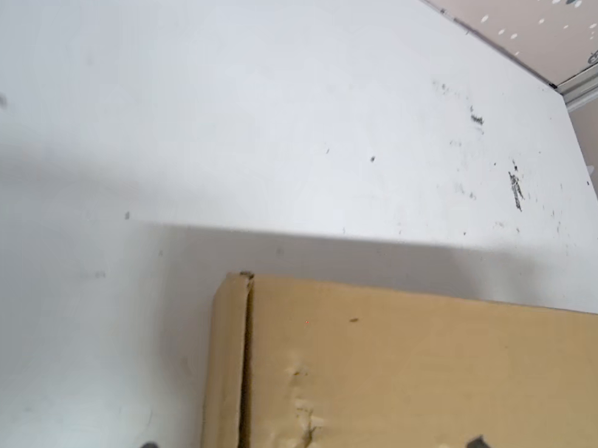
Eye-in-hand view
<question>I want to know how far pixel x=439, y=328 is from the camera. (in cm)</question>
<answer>Approx. 21 centimeters.</answer>
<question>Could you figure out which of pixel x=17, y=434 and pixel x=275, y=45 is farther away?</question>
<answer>Pixel x=275, y=45.</answer>
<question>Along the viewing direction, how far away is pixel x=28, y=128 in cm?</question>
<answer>Approx. 20 centimeters.</answer>
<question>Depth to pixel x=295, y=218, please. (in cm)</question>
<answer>Approx. 27 centimeters.</answer>
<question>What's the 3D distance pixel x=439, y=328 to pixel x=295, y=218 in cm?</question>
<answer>Approx. 11 centimeters.</answer>
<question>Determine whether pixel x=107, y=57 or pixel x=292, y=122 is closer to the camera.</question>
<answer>Pixel x=107, y=57.</answer>
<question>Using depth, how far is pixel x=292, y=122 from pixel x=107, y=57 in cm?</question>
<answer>Approx. 12 centimeters.</answer>
